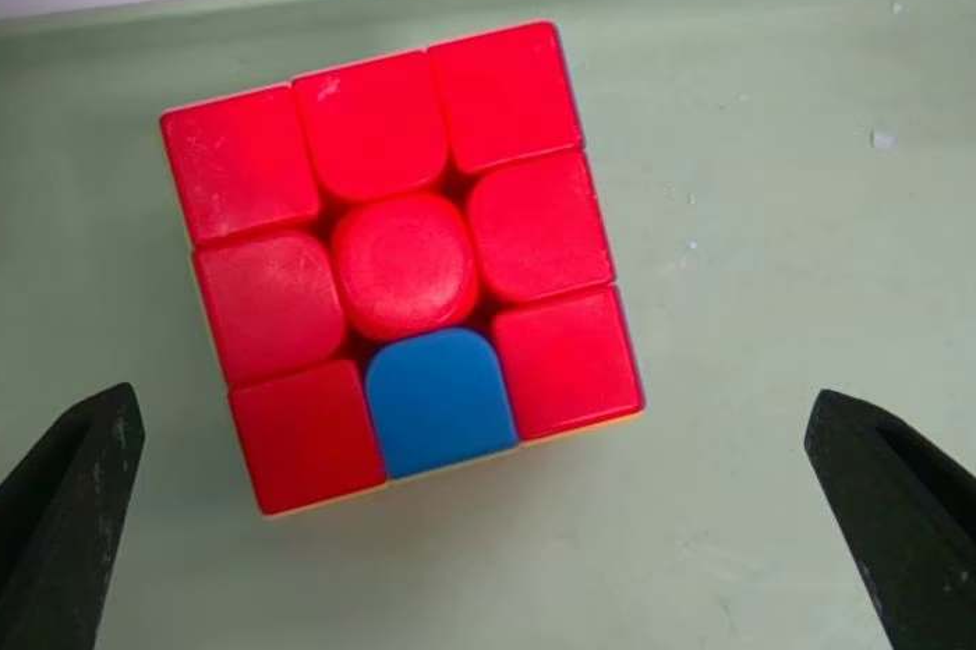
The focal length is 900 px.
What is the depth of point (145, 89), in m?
0.174
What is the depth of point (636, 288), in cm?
18.0
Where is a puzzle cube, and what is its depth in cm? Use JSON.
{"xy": [407, 264], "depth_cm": 12.0}
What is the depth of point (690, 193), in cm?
18.1
